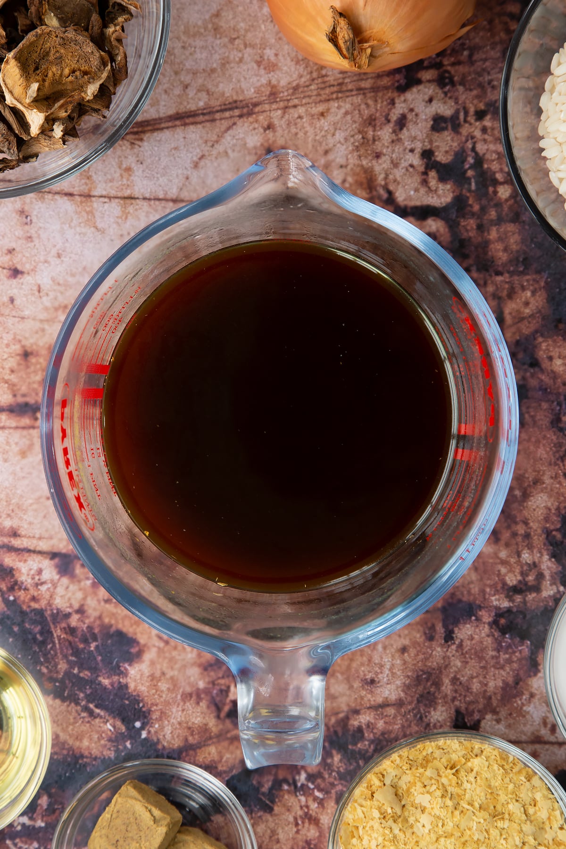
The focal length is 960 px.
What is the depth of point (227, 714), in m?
0.348
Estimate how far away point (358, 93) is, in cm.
33.5
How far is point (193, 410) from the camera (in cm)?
31.0
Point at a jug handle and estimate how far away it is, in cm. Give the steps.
Position in the image: (281, 704)
Endpoints: (279, 649), (282, 762)
Apparent size = sqrt((282 - 279)^2 + (762 - 649)^2) = 113 px
Real size: about 3.4 cm
Distance from the camera = focal length * real size / apparent size = 960 * 3.4 / 113 = 28.9 cm
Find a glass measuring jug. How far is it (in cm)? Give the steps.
Position in the image: (342, 605)
Endpoints: (274, 762), (291, 151)
Apparent size = sqrt((291 - 274)^2 + (762 - 151)^2) = 611 px
Real size: about 19.1 cm
Distance from the camera = focal length * real size / apparent size = 960 * 19.1 / 611 = 30.0 cm
